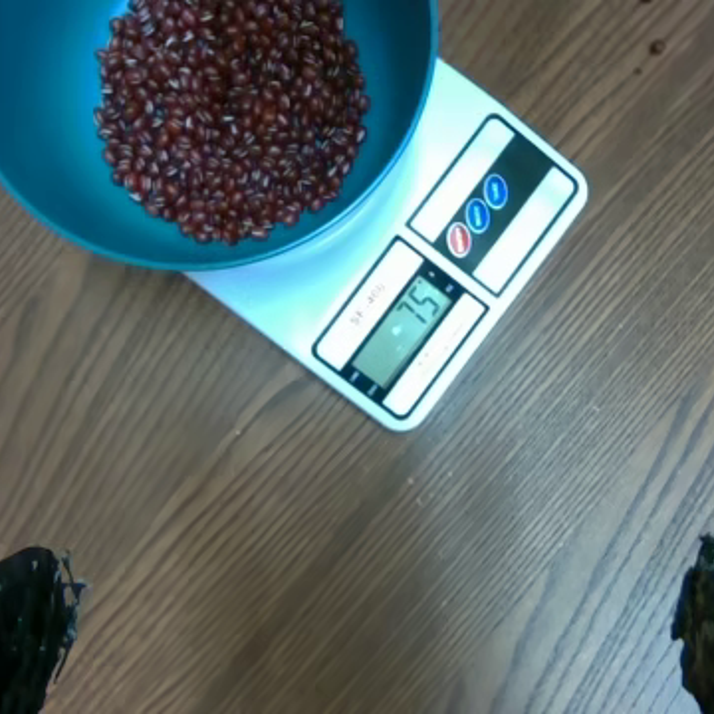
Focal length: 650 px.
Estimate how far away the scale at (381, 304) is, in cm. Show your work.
Actual size ≈ 15.2 cm
Edges: (298, 358), (495, 100)
Size in pixels = √((495 − 298)² + (358 − 100)²) = 325 px
Distance from the camera = focal length × actual size / size in pixels = 650 × 15.2 / 325 = 30.4 cm
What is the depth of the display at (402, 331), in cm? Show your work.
Actual size ≈ 5.1 cm
Edges: (368, 375), (435, 289)
Size in pixels = √((435 − 368)² + (375 − 289)²) = 109 px
Distance from the camera = focal length × actual size / size in pixels = 650 × 5.1 / 109 = 30.4 cm
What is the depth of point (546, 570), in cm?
31.4
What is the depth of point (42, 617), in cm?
9.0
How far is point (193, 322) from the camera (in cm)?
31.6
